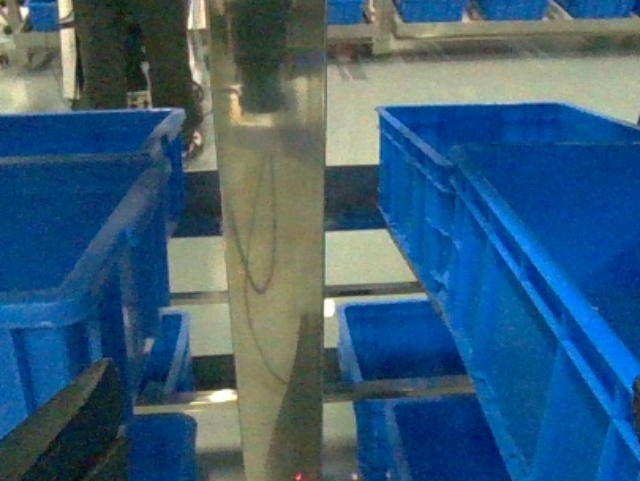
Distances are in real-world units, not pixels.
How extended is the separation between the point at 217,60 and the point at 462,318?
0.44 m

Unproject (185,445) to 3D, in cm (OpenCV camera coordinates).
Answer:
(-17.5, 26.7, 84.3)

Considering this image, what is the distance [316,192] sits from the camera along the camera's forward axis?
8.75 inches

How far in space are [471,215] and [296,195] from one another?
0.35 meters

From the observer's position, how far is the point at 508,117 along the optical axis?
1.04m

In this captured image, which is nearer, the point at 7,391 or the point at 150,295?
the point at 7,391

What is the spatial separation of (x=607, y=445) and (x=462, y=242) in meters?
0.28

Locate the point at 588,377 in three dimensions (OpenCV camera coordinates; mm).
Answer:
(137, 69, 323)

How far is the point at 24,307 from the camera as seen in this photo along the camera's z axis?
1.103 ft

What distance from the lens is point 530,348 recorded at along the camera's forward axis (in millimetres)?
420

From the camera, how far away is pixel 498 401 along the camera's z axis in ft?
1.63

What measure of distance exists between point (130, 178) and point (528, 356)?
421 millimetres

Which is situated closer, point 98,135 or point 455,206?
point 455,206

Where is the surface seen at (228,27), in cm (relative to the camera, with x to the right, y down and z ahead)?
(-2.8, -6.5, 19.3)

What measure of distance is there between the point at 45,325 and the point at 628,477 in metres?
0.30

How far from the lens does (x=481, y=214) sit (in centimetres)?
51.5

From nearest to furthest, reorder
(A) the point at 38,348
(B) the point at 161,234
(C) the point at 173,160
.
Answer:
(A) the point at 38,348, (B) the point at 161,234, (C) the point at 173,160

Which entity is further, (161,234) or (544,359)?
(161,234)

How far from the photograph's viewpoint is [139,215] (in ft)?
1.64

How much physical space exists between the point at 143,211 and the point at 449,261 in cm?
29.1

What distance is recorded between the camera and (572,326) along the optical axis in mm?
346

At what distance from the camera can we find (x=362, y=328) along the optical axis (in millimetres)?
1193

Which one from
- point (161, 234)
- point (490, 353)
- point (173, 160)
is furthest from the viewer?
point (173, 160)
